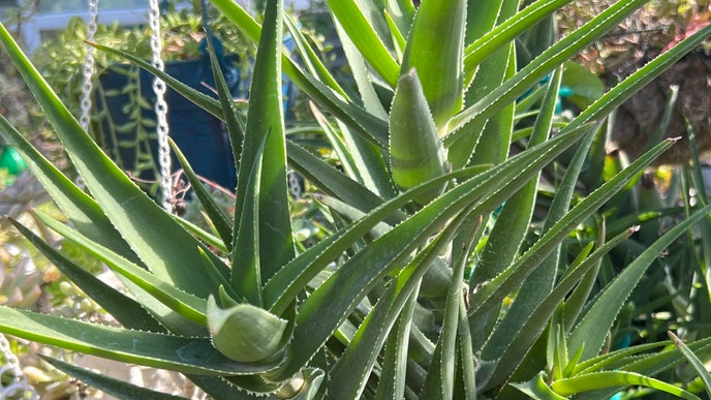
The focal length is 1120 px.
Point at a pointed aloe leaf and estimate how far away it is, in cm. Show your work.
Location: (407, 242)
Edges: (291, 345), (581, 130)
Size in pixels = √((581 − 291)² + (345 − 130)²) = 361 px
True size ≈ 27.5 cm
Distance from the camera = focal length × true size ÷ size in pixels = 1120 × 27.5 ÷ 361 = 85.3 cm
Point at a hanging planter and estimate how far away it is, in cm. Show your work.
Location: (182, 118)
Edges: (96, 96), (229, 145)
Size in pixels = √((229 − 96)² + (145 − 96)²) = 142 px
True size ≈ 28.6 cm
Distance from the camera = focal length × true size ÷ size in pixels = 1120 × 28.6 ÷ 142 = 225.6 cm
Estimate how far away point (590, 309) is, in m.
1.03
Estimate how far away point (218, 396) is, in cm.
92.9
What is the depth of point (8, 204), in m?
1.82
